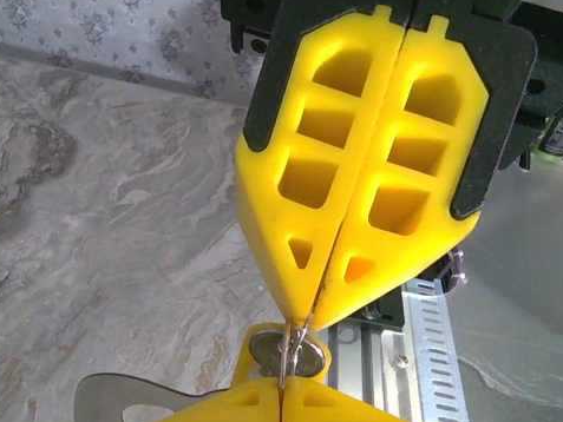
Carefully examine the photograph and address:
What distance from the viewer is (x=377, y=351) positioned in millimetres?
402

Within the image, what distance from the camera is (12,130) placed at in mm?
530

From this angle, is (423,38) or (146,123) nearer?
(423,38)

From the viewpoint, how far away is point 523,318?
1.515 ft

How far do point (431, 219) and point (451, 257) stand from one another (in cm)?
44.8

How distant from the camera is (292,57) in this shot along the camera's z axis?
0.309 ft

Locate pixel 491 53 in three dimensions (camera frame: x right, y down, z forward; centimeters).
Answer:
(4.1, -3.1, 9.3)

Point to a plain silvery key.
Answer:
(115, 401)

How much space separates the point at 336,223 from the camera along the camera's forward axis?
91 mm

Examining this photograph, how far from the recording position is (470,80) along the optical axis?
0.304 feet

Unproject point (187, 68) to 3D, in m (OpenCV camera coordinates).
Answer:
(-0.147, -0.220, 0.724)

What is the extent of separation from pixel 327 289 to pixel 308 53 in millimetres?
47

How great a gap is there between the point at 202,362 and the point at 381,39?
0.320 meters

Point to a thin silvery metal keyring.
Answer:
(296, 343)

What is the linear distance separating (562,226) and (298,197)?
1.996 ft

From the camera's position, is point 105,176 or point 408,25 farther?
point 105,176

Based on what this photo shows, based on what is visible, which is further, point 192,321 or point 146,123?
point 146,123

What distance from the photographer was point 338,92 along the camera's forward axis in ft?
0.305

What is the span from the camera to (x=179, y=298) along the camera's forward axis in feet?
1.318
